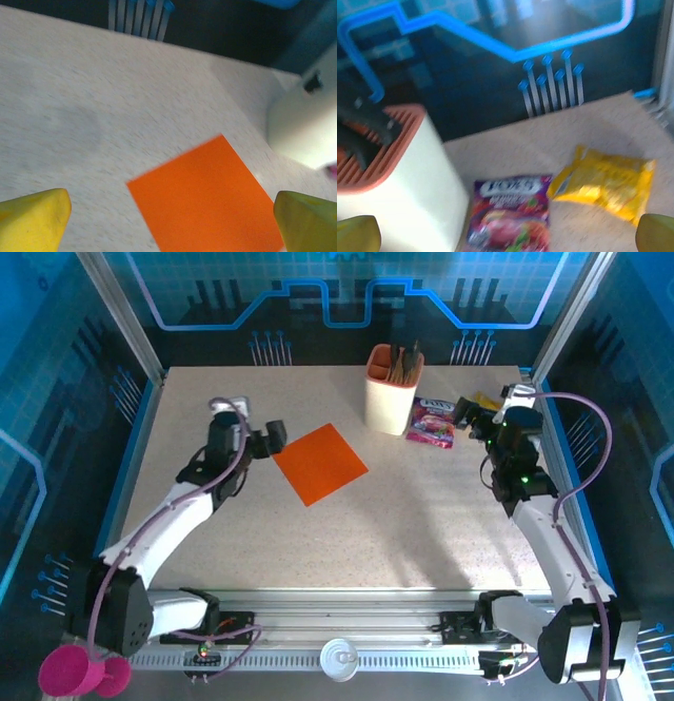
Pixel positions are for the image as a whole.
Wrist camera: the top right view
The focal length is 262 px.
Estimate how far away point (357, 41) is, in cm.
44.2
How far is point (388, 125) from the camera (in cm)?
27.2
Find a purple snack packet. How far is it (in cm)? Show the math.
Pixel: (506, 225)
Endpoints: (470, 219), (549, 226)
Size in pixels = √((549 - 470)² + (226 - 219)²) = 79 px
True size ≈ 11.9 cm
Depth = focal length × true size / size in pixels = 262 × 11.9 / 79 = 39.5 cm
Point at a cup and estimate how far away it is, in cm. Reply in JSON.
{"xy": [382, 182], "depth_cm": 24.8}
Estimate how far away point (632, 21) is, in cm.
47.8
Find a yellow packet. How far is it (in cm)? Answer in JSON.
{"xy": [605, 182], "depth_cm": 35.5}
